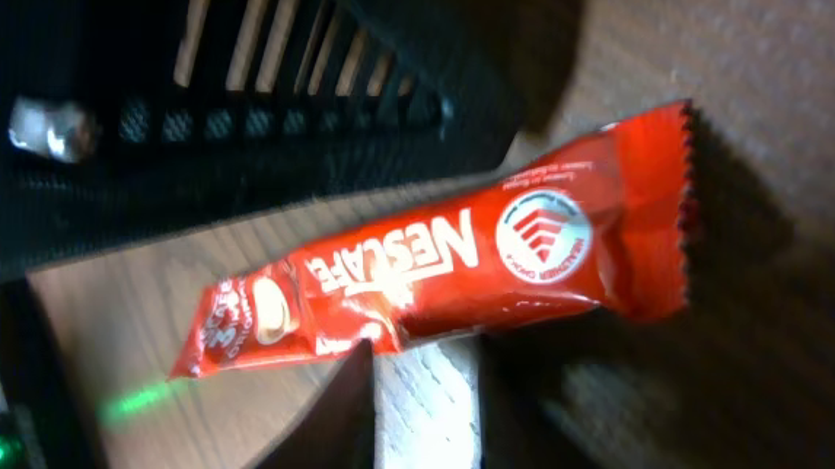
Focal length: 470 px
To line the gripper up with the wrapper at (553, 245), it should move 2 centimeters right and 3 centimeters up.
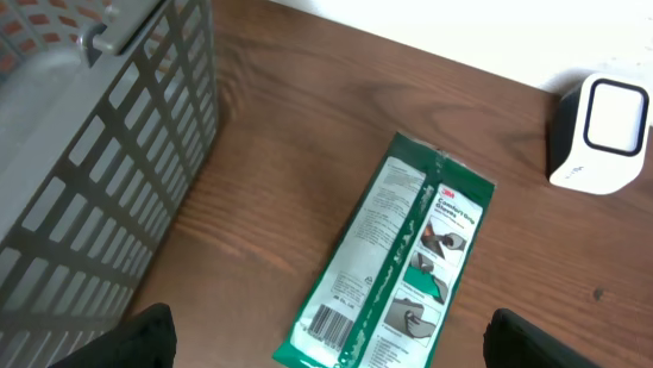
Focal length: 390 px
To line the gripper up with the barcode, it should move 0 centimeters left and 20 centimeters down.
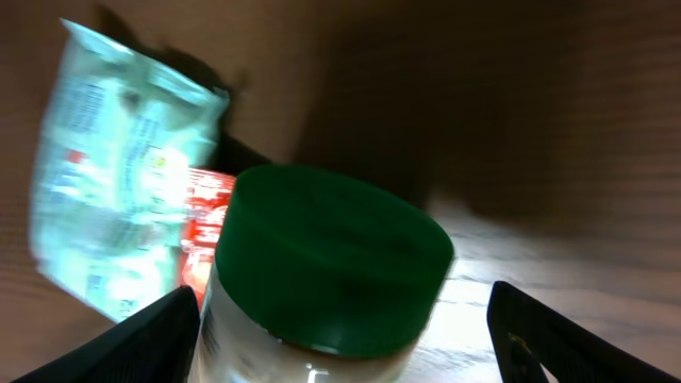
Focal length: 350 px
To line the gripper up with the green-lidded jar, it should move 1 centimeter left and 2 centimeters up.
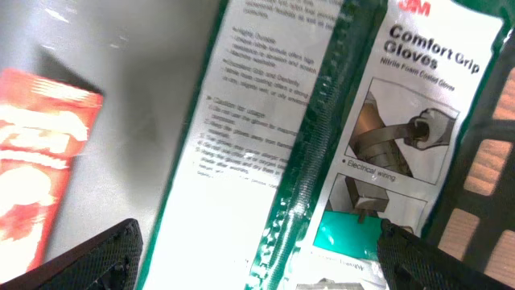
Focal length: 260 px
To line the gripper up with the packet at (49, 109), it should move 10 centimeters left and 3 centimeters up.
